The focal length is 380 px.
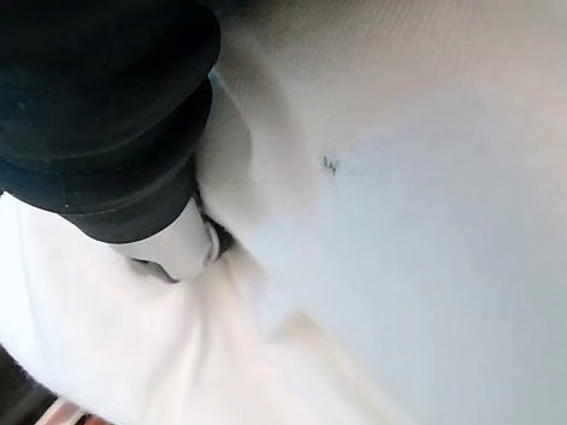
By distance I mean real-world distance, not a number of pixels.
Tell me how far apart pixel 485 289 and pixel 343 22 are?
59 mm

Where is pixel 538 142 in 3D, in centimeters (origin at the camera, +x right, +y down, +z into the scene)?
(4.4, -1.2, 7.4)

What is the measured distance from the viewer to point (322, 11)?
0.071 meters

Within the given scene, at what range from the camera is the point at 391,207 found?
0.263 ft

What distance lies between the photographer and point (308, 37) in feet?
0.235

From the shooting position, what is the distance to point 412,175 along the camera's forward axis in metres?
0.077

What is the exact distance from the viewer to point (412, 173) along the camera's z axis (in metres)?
0.077

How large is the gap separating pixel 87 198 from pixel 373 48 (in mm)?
56

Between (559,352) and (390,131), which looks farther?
(559,352)

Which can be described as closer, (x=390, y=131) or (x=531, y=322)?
(x=390, y=131)

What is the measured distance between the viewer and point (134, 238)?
0.262 ft

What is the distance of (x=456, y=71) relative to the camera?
2.84 inches

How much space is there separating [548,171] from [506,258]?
0.67 inches

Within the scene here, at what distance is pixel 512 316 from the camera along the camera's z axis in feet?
0.313

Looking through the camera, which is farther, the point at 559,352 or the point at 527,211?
the point at 559,352

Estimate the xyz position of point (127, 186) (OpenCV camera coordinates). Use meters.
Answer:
(-0.025, -0.004, 0.059)

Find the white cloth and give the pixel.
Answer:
[408,226]
